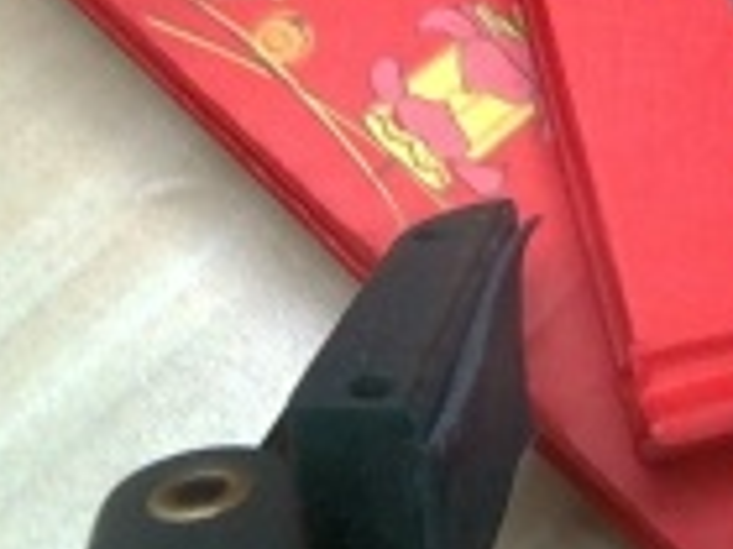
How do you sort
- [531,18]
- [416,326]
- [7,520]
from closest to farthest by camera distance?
1. [416,326]
2. [531,18]
3. [7,520]

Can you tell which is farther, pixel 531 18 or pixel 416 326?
pixel 531 18

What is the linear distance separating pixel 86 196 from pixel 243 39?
2.9cm

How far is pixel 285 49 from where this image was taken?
124 mm

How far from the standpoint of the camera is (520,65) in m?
0.110

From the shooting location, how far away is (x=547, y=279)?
9.7cm

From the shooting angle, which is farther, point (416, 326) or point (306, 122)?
point (306, 122)

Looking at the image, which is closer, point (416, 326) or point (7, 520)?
point (416, 326)

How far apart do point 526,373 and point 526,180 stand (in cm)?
2.0

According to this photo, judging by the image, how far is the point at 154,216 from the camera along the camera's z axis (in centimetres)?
14.0

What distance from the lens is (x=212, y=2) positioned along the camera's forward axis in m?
0.127

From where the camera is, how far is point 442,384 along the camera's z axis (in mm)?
73

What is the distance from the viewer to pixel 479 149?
4.37 inches

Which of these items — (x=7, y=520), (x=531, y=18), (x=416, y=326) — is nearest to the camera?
(x=416, y=326)

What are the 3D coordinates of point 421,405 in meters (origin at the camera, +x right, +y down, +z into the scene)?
(0.004, 0.008, 0.070)

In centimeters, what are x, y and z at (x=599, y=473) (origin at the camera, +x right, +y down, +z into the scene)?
(1.9, 1.6, 9.0)

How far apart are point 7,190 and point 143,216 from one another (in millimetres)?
15

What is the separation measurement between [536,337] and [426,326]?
20 millimetres

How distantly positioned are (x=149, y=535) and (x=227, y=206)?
7.7 cm

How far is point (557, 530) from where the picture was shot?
0.409 feet

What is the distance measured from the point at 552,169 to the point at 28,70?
73 mm

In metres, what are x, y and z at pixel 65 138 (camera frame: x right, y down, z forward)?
(-0.034, -0.016, 0.144)

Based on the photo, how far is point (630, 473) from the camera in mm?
89
